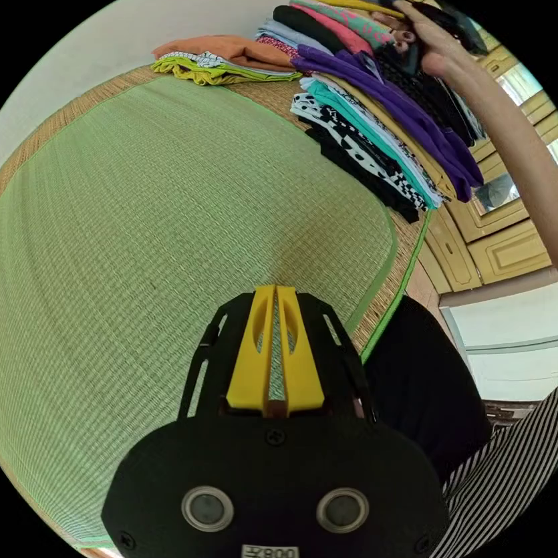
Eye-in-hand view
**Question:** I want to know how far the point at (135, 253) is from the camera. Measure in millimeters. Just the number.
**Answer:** 190

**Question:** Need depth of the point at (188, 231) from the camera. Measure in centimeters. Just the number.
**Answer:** 21.5

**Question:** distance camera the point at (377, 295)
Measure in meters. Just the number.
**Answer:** 0.263

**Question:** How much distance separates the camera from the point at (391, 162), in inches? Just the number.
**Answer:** 11.5

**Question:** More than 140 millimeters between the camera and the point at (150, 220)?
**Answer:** Yes

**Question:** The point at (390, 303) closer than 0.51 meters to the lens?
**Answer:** Yes

